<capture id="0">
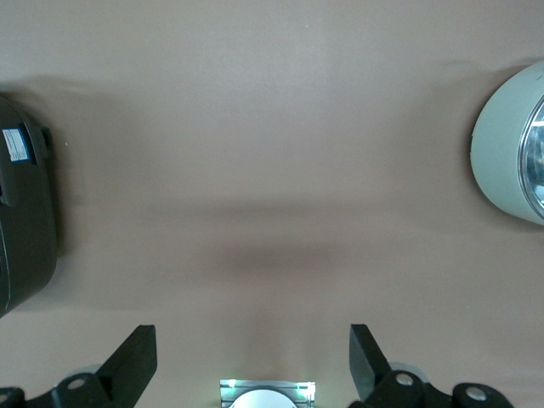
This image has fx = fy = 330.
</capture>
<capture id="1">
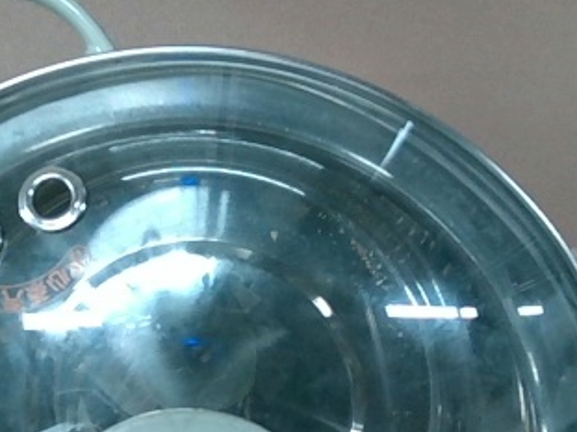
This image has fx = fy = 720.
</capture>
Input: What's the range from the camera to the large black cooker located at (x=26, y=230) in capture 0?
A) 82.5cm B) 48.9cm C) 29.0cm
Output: B
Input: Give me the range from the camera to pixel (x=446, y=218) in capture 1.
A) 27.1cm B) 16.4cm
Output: B
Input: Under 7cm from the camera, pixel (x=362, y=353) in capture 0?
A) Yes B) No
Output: B
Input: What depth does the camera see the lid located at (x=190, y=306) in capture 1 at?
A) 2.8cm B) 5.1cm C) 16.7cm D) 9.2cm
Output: C
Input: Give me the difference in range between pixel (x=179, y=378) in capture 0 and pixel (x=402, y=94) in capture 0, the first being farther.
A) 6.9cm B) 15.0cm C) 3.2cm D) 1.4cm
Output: B
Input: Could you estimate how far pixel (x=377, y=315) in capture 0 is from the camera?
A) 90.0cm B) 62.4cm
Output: B
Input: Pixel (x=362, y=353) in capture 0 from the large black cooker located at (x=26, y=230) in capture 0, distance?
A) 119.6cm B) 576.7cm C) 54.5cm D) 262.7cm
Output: C
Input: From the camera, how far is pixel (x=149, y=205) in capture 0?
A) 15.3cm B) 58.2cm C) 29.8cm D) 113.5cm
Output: B
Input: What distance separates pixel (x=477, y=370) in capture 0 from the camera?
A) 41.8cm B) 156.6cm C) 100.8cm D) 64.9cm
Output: D
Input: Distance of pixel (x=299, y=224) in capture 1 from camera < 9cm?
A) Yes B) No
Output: B
